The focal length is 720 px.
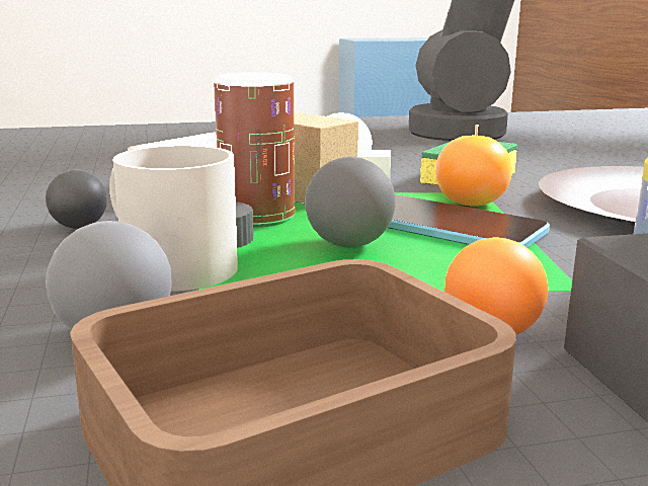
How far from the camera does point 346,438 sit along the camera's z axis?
0.844 ft

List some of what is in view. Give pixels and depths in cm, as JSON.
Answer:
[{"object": "mug", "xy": [181, 208], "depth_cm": 45.5}, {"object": "ball", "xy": [499, 280], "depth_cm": 37.8}]

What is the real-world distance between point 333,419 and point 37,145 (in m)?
0.805

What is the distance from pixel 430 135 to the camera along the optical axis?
39.00 inches

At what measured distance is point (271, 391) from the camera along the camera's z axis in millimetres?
347

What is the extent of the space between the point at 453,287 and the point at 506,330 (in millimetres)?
86

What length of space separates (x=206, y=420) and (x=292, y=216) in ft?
1.039

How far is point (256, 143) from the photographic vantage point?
0.578 meters

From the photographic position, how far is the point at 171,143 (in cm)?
72.5

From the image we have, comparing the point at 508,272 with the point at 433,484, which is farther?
the point at 508,272

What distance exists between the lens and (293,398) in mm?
341

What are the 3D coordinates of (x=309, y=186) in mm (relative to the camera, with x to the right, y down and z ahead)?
(-11, -42, 540)

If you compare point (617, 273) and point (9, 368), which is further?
point (9, 368)

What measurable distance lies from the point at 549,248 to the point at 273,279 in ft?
0.918

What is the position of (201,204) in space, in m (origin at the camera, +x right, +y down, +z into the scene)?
(-0.078, -0.025, 0.460)

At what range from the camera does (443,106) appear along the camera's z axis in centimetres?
100.0

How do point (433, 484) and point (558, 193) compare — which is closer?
point (433, 484)

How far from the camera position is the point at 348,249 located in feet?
1.813
